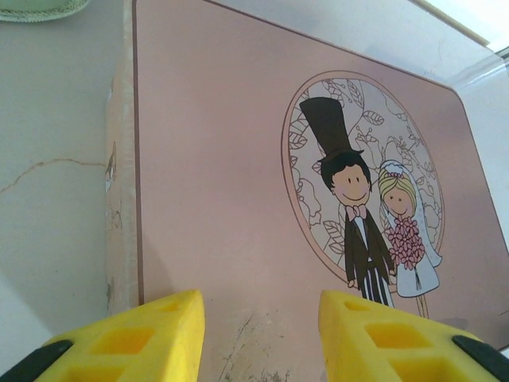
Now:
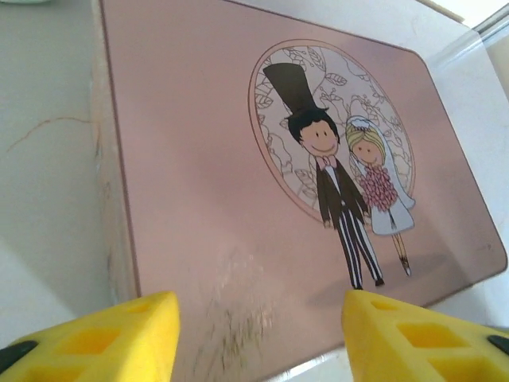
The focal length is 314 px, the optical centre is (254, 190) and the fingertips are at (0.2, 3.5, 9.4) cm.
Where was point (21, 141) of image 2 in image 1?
[9, 187]
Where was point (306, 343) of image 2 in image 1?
out of view
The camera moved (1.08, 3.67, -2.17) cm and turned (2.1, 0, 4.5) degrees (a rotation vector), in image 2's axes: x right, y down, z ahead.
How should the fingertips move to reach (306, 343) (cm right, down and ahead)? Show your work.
Same point in image 1: out of view, so can't triangulate
Estimated depth ≈ 12.0 cm
Right of the camera = (x − centre x) × depth ÷ focal length = (306 − 254) × 12.0 ÷ 314 = 2.0 cm
Down from the camera = (y − centre y) × depth ÷ focal length = (343 − 190) × 12.0 ÷ 314 = 5.8 cm
From the fingertips = (right, down, depth) − fingertips = (2.0, 5.8, 12.0) − (0.2, 3.5, 9.4) = (1.8, 2.3, 2.6) cm
Would closing now pinch that exact spot? no
